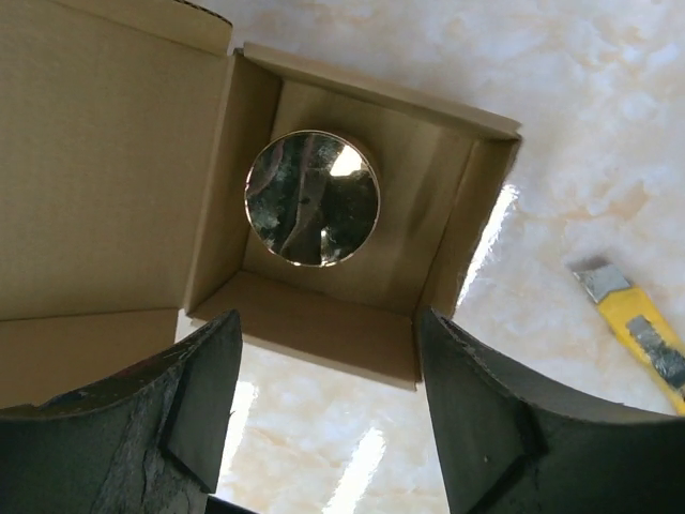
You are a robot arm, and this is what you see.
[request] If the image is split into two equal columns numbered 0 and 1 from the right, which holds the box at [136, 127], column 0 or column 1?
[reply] Column 1.
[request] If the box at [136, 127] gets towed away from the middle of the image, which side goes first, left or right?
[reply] Left.
